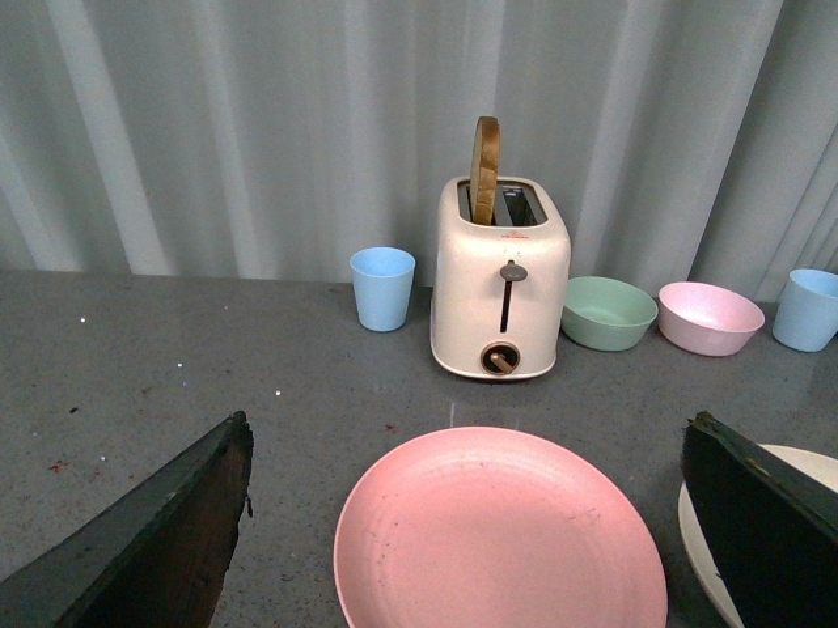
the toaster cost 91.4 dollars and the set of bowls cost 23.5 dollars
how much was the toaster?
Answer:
91.4 dollars
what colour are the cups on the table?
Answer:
light blue
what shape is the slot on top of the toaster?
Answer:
a rounded rectangle
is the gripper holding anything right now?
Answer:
no, its jaws are open and empty.
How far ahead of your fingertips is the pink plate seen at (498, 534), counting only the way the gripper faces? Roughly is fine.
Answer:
194 millimeters
